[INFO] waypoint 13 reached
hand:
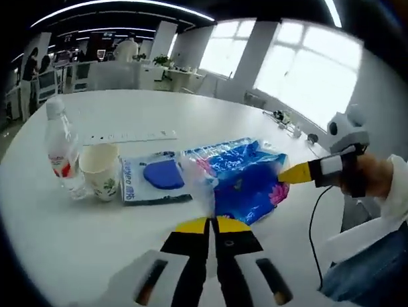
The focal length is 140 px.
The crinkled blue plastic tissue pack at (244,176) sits 15.4 cm from the camera.
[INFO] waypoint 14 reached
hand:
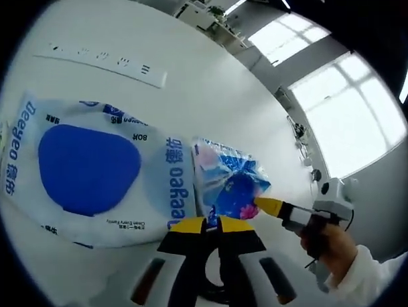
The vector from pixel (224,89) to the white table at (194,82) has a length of 11.3 cm.
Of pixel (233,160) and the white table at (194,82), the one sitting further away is the white table at (194,82).
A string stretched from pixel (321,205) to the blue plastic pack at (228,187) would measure 18.1 cm.
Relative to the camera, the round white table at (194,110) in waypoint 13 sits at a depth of 69.4 cm.
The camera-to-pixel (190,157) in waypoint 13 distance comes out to 14.4 cm.
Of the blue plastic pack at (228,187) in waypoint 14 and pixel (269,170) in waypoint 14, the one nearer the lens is the blue plastic pack at (228,187) in waypoint 14.
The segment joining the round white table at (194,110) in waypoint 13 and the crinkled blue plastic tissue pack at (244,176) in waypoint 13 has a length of 60.0 cm.
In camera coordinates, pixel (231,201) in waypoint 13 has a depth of 13.8 cm.
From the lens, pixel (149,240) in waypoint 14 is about 9.4 cm away.
